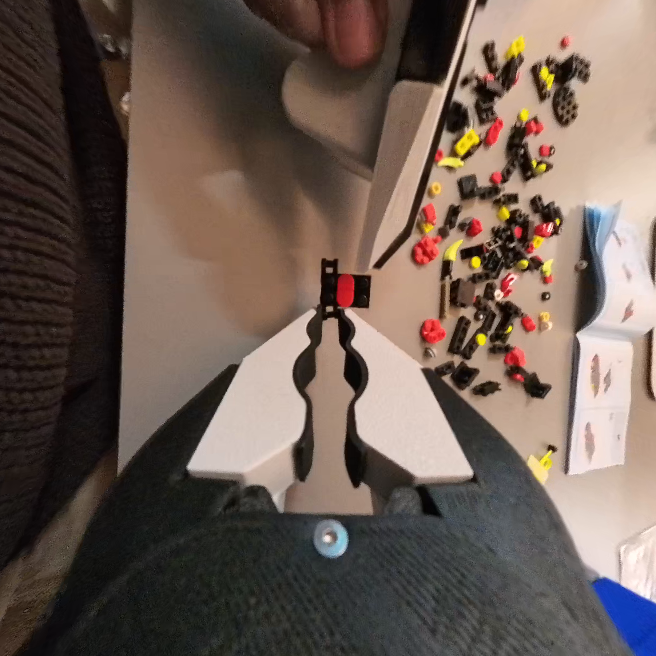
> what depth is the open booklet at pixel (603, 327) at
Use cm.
28.0 centimeters
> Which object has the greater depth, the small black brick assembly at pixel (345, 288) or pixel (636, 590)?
pixel (636, 590)
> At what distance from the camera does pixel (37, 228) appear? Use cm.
8.8 centimeters
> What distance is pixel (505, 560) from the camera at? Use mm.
46 millimeters
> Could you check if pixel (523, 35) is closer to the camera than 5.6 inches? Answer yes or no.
no
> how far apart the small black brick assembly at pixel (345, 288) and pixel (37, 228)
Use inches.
4.2 inches
